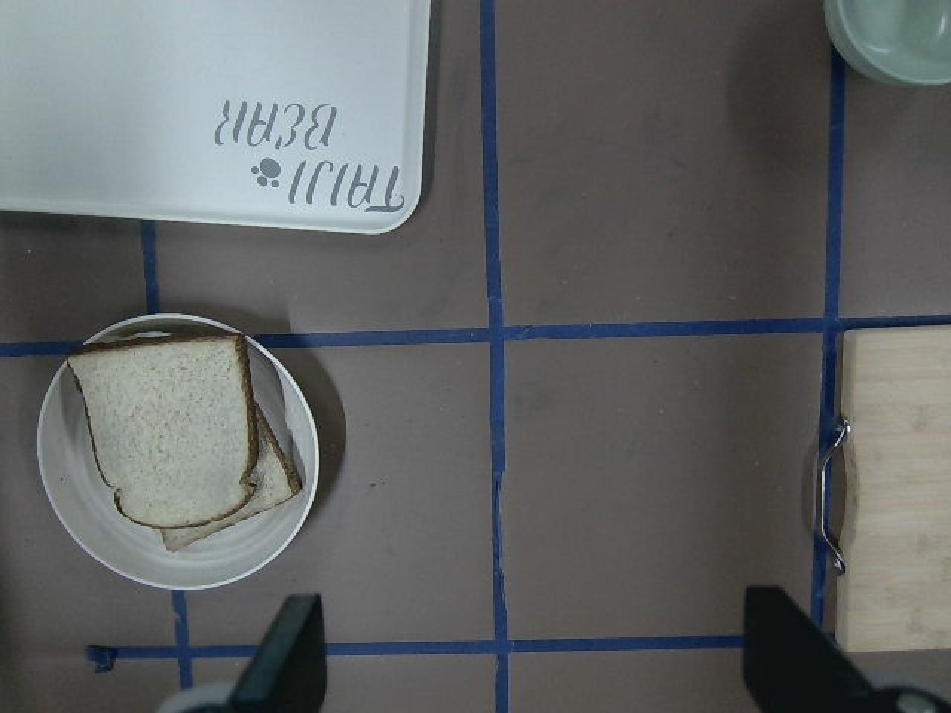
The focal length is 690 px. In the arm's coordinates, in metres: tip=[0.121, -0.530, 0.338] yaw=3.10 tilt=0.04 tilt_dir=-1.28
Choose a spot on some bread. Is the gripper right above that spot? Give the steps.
Bread: pixel (170, 400)
Spot straight below the gripper: (503, 403)
Gap right in the image ≈ -0.224 m
Gap up in the image ≈ 0.012 m
Image right, in the arm's axes = (cos(yaw), sin(yaw)) = (cos(3.10), sin(3.10)) = (-0.999, 0.042)
Image up, in the arm's axes = (-sin(yaw), cos(yaw)) = (-0.042, -0.999)
Move = gap right × image right + gap up × image up = -0.224 × (-0.999, 0.042) + 0.012 × (-0.042, -0.999) = (0.223, -0.021) m
Target = tip + move = (0.121, -0.530) + (0.223, -0.021) = (0.344, -0.551) m
Distance to move = √(0.223² + (-0.021)²) = 0.224 m
Lined up (within 0.02 m)? 0.224 ≥ 0.02, so no
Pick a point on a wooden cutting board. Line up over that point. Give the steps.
Wooden cutting board: pixel (896, 370)
Spot straight below the gripper: (503, 403)
Gap right in the image ≈ 0.271 m
Gap up in the image ≈ 0.020 m
Image right, in the arm's axes = (cos(yaw), sin(yaw)) = (cos(3.10), sin(3.10)) = (-0.999, 0.042)
Image up, in the arm's axes = (-sin(yaw), cos(yaw)) = (-0.042, -0.999)
Move = gap right × image right + gap up × image up = 0.271 × (-0.999, 0.042) + 0.020 × (-0.042, -0.999) = (-0.272, -0.009) m
Target = tip + move = (0.121, -0.530) + (-0.272, -0.009) = (-0.151, -0.539) m
Distance to move = √((-0.272)² + (-0.009)²) = 0.272 m
Lined up before moving (within 0.02 m)? 0.272 ≥ 0.02, so no
